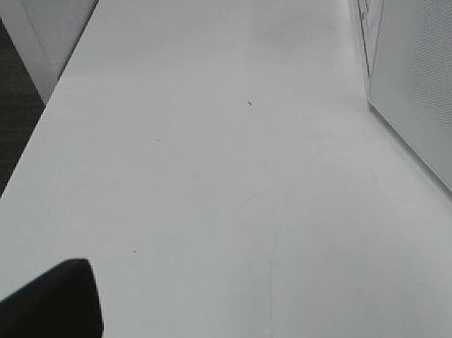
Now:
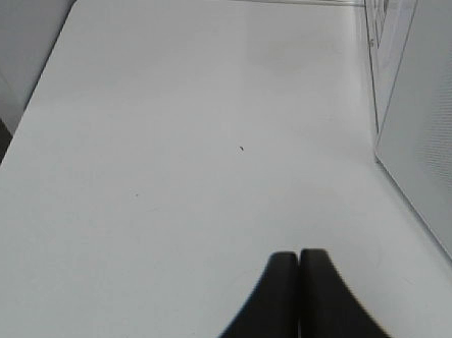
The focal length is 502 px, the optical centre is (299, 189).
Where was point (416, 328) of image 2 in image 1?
[408, 233]
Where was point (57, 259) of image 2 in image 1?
[90, 188]
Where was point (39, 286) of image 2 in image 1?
[75, 208]
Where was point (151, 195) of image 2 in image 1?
[171, 140]
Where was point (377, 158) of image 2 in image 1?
[370, 104]
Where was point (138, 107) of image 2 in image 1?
[157, 75]
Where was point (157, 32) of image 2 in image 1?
[173, 18]
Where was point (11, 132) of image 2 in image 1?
[46, 103]
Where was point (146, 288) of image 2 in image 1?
[168, 208]
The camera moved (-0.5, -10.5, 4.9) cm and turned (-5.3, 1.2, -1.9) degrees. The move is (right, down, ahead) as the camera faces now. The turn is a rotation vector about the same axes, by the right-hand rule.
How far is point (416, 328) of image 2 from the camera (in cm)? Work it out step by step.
Match in image 1: (408, 233)
Lens distortion: small
Without the rotation = (408, 233) rotated by (5.3, -1.2, 1.9) degrees = (396, 190)
Disparity in y = 190 − 328 = -138 px
Pixels from centre = 190 − 189 = 1 px
Depth = (focal length × move down − pixels from centre × move ahead) ÷ disparity = (502 × (-10.5) − 1 × 4.9) ÷ (-138) = (-5271 − 4.9) ÷ (-138) = -5275.9 ÷ (-138) = 38.2 cm
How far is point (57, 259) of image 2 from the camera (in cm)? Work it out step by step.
Match in image 1: (90, 188)
Lens distortion: small
Without the rotation = (90, 188) rotated by (5.3, -1.2, 1.9) degrees = (77, 134)
Disparity in y = 134 − 259 = -125 px
Pixels from centre = 134 − 189 = -55 px
Depth = (focal length × move down − pixels from centre × move ahead) ÷ disparity = (502 × (-10.5) − (-55) × 4.9) ÷ (-125) = (-5271 − (-269.5)) ÷ (-125) = -5001.5 ÷ (-125) = 40.0 cm
